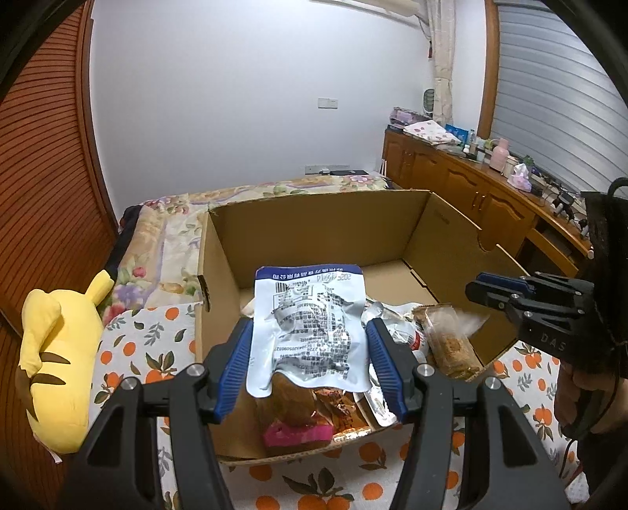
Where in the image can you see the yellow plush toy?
(59, 353)

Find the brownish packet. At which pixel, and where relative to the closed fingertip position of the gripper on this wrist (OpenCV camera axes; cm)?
(289, 406), offset (-1.9, 8.8, 4.5)

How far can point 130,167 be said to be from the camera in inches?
57.10

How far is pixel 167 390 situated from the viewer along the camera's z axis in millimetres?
64

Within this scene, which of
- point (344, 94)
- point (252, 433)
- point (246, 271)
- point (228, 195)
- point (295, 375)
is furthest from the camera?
point (344, 94)

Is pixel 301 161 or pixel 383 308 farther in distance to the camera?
pixel 301 161

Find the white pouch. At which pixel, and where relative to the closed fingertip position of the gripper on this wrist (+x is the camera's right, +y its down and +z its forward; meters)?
[310, 334], offset (0.000, 0.000, -0.021)

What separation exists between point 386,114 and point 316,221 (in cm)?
214.0

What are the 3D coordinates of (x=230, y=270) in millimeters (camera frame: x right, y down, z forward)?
(-100, 12, 282)

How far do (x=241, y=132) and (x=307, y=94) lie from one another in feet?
1.987

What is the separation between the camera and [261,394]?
0.327 feet

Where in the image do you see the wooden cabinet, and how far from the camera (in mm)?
(463, 173), 1265 mm

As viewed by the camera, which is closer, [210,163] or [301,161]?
[210,163]

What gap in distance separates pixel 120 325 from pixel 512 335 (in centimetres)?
49.4

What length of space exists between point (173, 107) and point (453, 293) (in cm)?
199.1

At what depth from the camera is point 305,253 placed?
314mm

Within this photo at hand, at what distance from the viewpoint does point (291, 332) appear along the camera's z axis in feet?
0.364

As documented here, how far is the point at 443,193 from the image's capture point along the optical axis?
1496 mm

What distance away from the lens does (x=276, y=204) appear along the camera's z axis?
0.863 ft

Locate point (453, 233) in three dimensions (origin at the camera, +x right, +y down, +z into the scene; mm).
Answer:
(189, -36, 281)

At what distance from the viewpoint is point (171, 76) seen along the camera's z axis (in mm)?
1139
